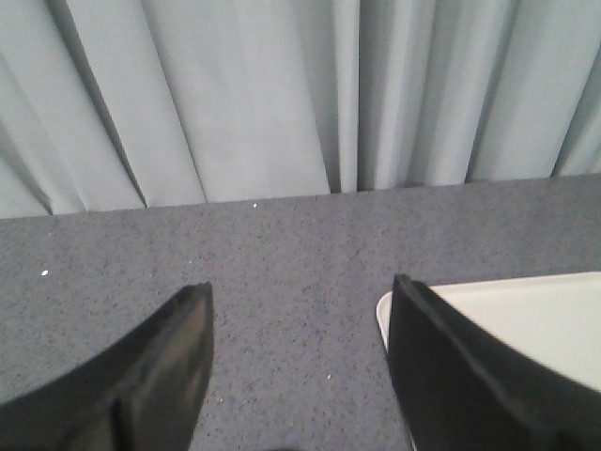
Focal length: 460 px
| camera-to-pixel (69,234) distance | 661mm. |
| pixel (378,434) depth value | 438mm. |
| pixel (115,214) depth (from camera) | 690mm. |
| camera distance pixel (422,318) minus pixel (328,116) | -552mm. |
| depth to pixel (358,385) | 476mm. |
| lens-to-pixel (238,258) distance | 616mm. |
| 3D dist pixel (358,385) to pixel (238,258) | 230mm. |
